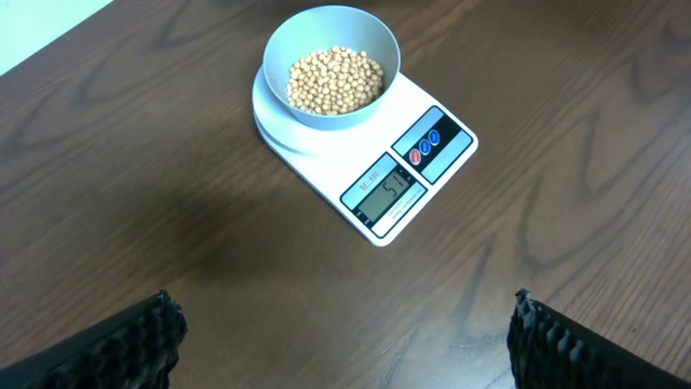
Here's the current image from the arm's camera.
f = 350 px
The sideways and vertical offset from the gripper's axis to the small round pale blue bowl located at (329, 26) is 0.02 m to the left and 0.07 m up.
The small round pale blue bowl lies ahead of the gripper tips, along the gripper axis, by 0.30 m.
